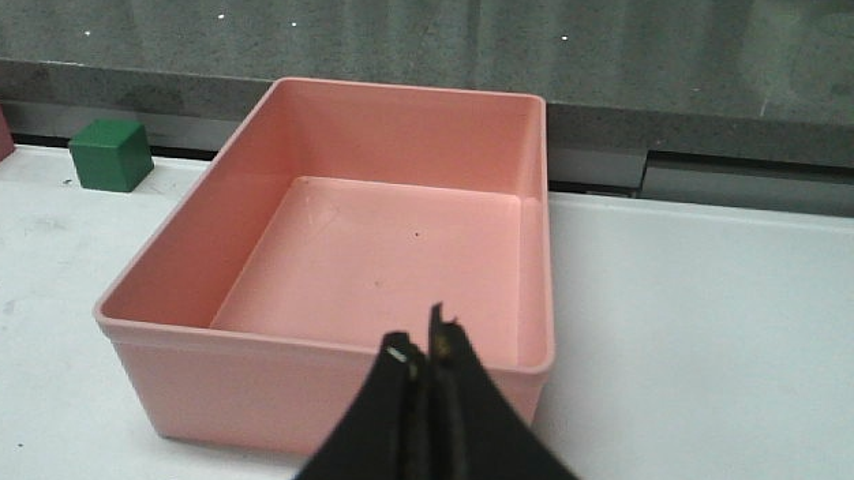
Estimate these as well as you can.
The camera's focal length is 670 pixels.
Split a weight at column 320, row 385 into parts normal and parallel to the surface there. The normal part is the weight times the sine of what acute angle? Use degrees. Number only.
3
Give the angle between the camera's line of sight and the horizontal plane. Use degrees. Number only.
37
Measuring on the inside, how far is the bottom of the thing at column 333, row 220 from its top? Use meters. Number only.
0.096
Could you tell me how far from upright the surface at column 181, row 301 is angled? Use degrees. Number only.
3
